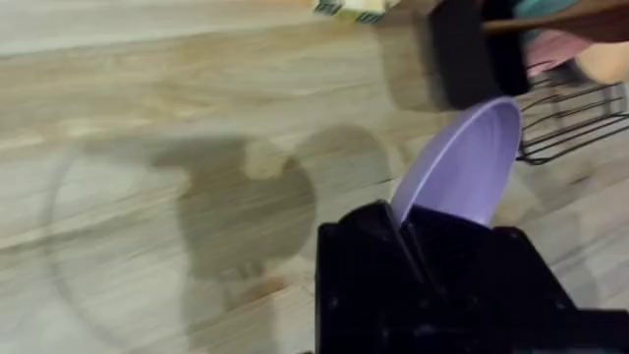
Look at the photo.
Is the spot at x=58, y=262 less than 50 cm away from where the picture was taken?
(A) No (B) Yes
B
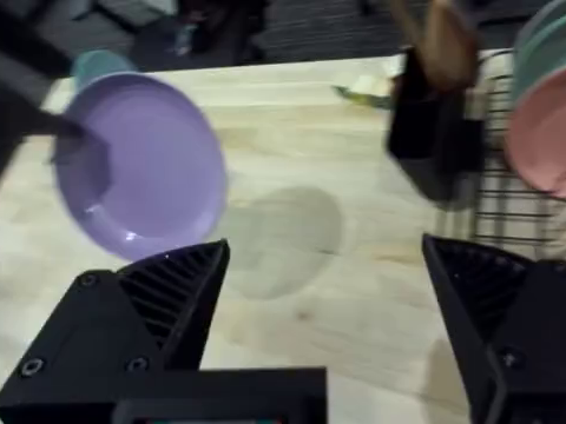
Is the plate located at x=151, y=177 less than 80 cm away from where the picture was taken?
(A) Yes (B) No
A
